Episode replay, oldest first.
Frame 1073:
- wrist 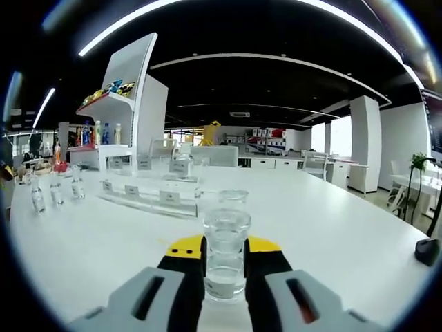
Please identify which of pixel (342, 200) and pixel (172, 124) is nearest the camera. Pretty sure it's pixel (342, 200).
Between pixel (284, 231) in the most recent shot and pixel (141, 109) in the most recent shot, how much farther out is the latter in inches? Depth difference is 91.1 inches.
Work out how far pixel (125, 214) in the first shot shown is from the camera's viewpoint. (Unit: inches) Estimated at 9.9 inches.
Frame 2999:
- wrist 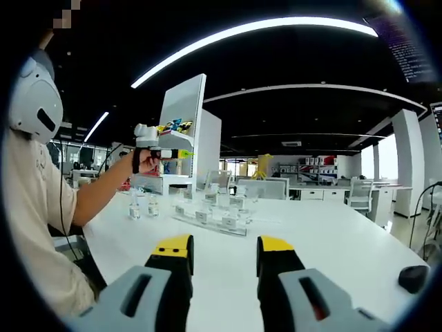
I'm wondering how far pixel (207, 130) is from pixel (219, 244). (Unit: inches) My estimate is 139.2 inches.
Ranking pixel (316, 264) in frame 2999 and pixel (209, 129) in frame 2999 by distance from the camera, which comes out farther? Pixel (209, 129) in frame 2999, it's more distant.
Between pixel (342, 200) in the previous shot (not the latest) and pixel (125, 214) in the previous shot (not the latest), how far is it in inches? I'd say 24.1 inches.
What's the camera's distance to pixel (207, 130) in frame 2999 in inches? 144.6 inches, roughly.
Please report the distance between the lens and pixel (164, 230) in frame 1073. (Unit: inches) Estimated at 8.8 inches.
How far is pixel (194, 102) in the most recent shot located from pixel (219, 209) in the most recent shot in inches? I get 51.5 inches.
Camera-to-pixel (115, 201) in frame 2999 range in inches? 25.6 inches from the camera.
